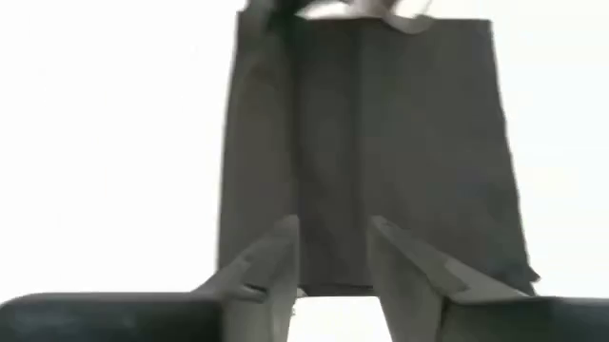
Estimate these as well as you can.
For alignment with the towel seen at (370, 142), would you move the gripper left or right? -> right
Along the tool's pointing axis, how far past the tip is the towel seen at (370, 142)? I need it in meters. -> 0.128
